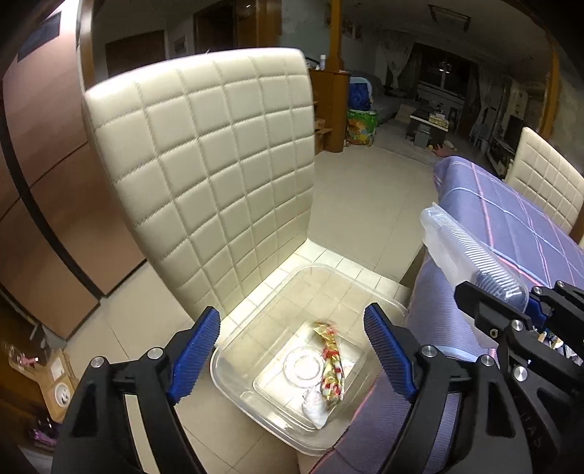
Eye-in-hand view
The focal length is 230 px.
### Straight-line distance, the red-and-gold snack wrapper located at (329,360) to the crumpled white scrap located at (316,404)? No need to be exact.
0.10 meters

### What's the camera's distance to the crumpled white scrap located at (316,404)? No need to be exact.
0.33 meters

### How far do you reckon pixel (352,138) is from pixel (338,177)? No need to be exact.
0.87 meters

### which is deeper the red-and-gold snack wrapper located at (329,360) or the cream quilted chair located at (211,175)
the red-and-gold snack wrapper

